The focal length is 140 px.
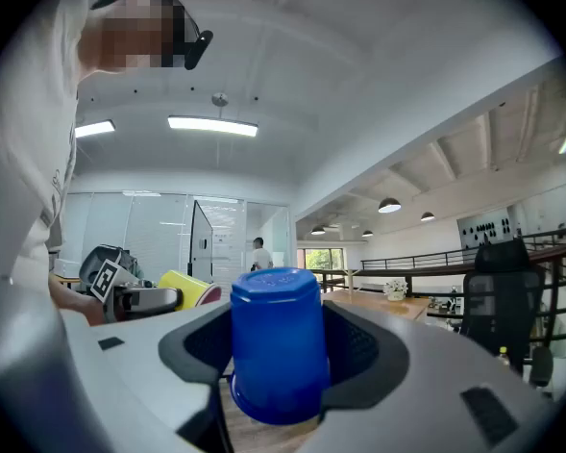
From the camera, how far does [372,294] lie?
3.971 ft

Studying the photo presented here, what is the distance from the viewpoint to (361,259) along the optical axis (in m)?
7.649

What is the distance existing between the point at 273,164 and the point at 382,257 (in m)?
6.871

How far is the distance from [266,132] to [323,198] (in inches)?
69.05

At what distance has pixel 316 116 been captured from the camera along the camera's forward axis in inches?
94.09

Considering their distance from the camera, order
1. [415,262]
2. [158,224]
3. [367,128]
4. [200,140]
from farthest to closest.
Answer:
1. [415,262]
2. [200,140]
3. [158,224]
4. [367,128]

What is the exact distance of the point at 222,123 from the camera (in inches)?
62.12

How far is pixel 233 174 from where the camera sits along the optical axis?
2.873 meters

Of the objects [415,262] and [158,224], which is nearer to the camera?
[158,224]

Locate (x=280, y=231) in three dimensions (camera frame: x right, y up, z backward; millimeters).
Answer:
(-63, -104, -3134)

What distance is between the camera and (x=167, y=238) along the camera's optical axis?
84.42 inches

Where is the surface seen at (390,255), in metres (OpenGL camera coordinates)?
(5.268, -1.375, -6.058)

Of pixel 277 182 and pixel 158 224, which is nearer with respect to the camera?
pixel 158 224

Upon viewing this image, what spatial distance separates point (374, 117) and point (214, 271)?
3282 millimetres

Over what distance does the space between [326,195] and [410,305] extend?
187.4 cm

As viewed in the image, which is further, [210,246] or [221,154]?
[221,154]

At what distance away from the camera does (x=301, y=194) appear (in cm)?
308.3

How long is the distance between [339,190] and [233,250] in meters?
2.046

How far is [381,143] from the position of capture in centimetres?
134.8

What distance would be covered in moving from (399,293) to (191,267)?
1.727 meters

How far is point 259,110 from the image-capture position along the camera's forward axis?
216.9cm

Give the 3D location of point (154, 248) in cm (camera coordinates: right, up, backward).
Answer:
(-223.7, -36.6, -201.2)

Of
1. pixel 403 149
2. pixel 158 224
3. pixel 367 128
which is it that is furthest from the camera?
pixel 158 224
